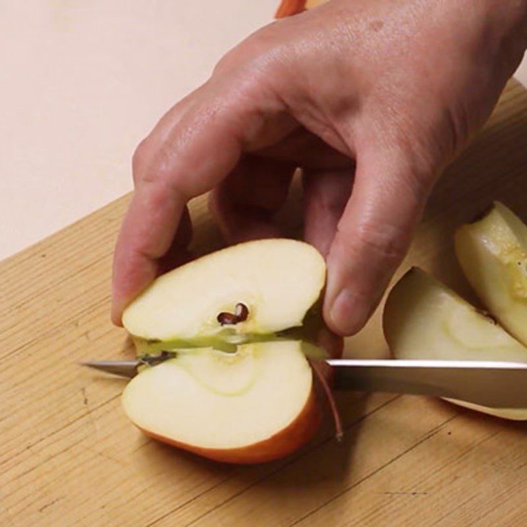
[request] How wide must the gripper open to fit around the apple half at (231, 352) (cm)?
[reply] 7.6 cm
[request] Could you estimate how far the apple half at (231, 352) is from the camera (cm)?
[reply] 50.7 cm
